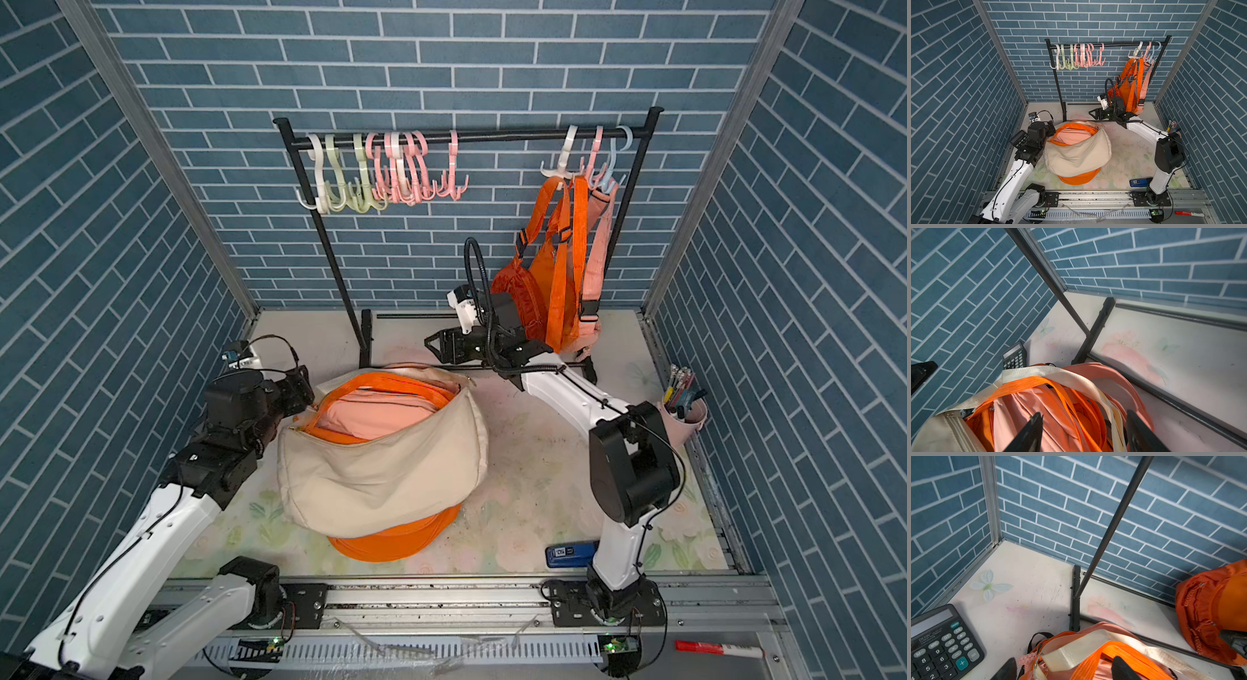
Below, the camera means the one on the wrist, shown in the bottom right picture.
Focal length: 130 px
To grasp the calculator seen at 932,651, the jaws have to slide left.
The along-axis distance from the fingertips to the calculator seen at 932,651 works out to 11.0 cm.
